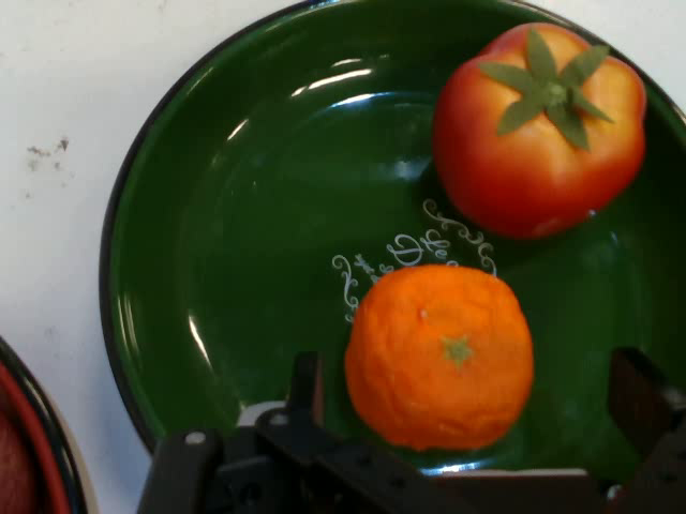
distance from camera to the orange at pixel (438, 356): 19.6 cm.
distance from camera to the tomato at pixel (539, 125): 20.9 cm.
distance from camera to the green plate at pixel (247, 215): 26.3 cm.
distance from camera to the surface at (586, 389): 23.9 cm.
distance from camera to the surface at (177, 441): 12.0 cm.
